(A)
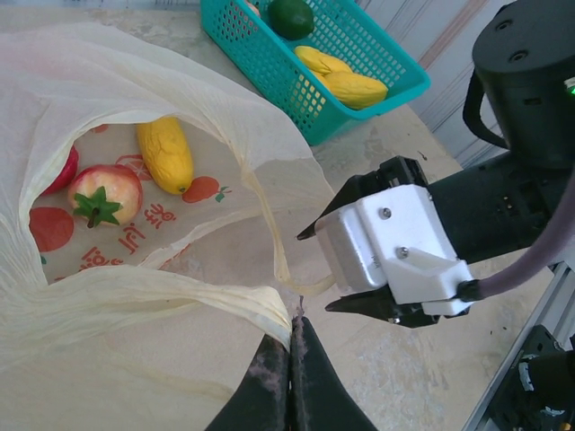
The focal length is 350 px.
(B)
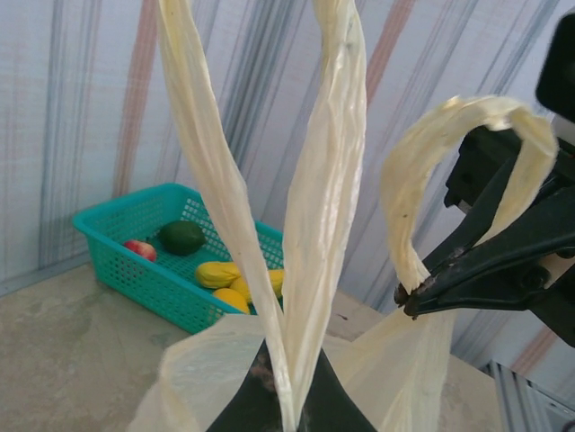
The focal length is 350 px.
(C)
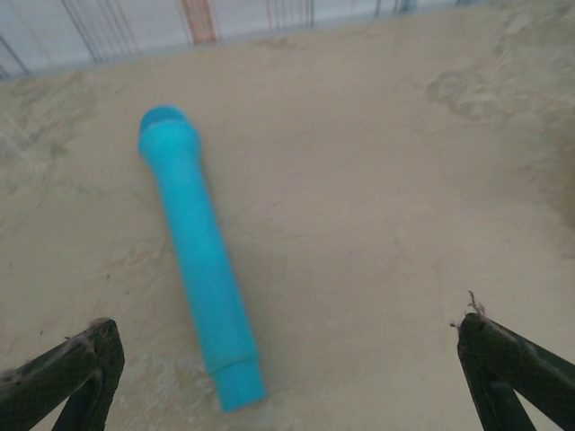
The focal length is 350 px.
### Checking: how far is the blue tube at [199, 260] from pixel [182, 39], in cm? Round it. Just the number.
34

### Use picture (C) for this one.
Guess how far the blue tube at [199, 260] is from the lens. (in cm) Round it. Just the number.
22

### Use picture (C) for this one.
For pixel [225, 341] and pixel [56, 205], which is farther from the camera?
pixel [56, 205]

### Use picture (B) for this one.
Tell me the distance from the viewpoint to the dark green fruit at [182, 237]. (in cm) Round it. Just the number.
65

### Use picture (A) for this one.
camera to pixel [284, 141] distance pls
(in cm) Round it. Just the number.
29

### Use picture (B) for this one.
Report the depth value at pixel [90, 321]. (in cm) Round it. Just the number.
48

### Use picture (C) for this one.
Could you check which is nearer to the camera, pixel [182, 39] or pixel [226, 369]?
pixel [226, 369]

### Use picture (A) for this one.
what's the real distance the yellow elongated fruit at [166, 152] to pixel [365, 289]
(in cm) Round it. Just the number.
27

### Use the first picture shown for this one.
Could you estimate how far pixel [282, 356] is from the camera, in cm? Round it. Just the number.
8

